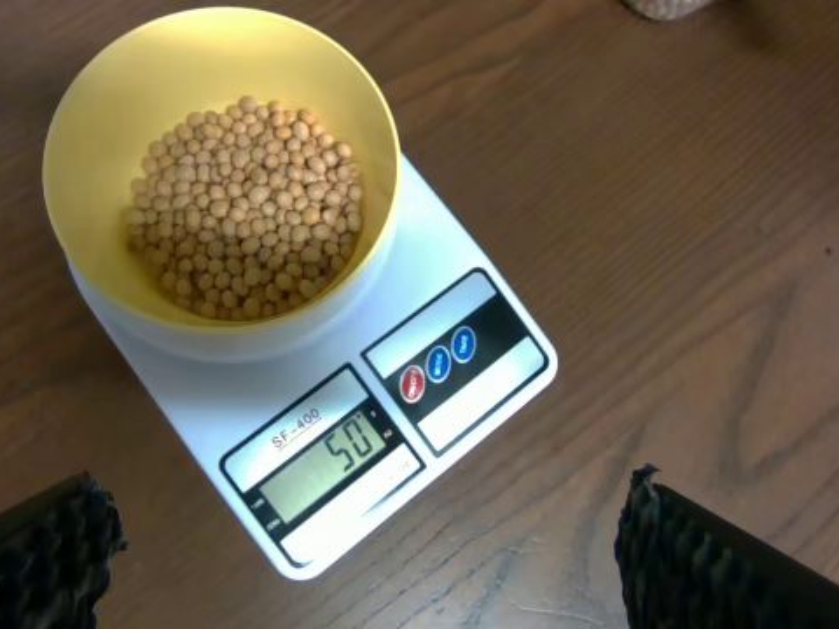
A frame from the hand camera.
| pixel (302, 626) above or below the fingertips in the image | Below |
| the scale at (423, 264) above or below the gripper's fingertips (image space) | Above |
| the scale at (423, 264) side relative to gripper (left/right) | Right |
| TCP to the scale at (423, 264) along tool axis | 16.6 cm |
